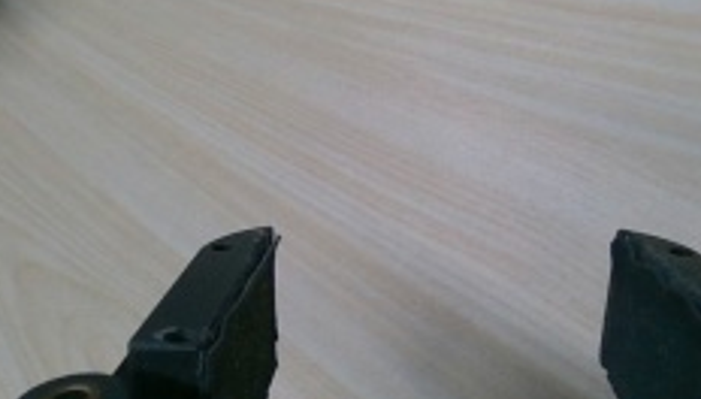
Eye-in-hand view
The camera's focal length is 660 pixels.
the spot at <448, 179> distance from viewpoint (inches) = 6.4
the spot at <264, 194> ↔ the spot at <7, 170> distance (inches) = 5.0
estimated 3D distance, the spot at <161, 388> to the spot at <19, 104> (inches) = 9.7
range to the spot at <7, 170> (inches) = 10.1
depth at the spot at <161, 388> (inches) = 2.7
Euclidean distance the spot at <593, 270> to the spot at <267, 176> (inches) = 3.8
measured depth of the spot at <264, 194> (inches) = 7.4
